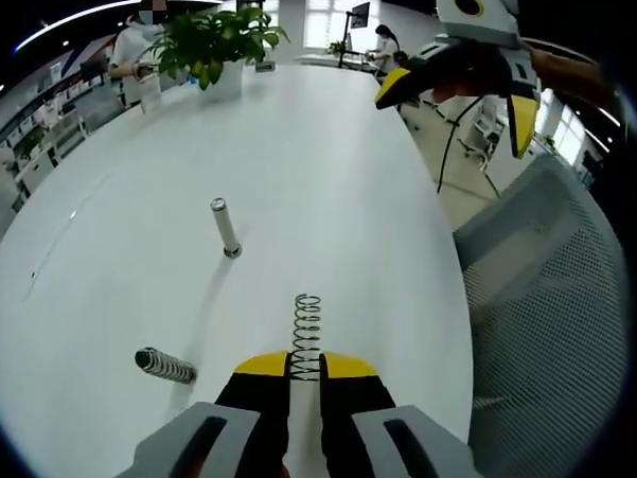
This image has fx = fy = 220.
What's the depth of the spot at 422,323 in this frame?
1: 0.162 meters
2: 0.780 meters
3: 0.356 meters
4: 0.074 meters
1: 0.162 meters
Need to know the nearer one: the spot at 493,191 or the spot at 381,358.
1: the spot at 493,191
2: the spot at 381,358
2: the spot at 381,358
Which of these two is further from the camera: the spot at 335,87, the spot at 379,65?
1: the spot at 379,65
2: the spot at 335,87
1: the spot at 379,65
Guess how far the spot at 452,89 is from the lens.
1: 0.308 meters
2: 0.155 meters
2: 0.155 meters
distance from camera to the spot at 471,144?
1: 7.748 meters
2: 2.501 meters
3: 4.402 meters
2: 2.501 meters
